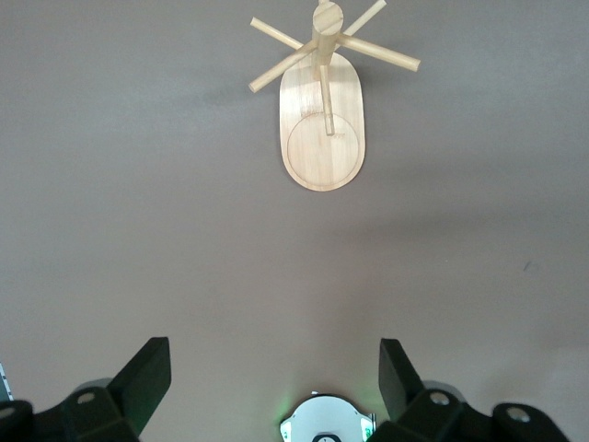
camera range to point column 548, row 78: 22.0 in
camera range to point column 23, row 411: 3.8 in
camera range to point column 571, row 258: 24.8 in
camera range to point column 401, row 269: 25.5 in
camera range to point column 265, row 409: 28.9 in
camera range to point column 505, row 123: 22.7 in
